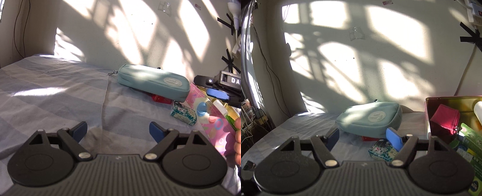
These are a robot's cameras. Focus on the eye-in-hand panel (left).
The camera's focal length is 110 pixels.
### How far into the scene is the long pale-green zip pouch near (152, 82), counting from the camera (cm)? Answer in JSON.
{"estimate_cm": 28.6}

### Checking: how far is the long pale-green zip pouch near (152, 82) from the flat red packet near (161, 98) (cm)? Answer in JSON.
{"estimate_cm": 5.3}

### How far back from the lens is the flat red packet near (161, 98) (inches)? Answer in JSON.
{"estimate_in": 11.6}

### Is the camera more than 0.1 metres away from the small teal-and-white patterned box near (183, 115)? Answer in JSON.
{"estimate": true}

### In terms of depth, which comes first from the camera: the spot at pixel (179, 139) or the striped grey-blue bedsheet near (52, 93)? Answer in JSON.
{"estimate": "spot at pixel (179, 139)"}

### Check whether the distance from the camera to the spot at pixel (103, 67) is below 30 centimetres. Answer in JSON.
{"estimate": false}

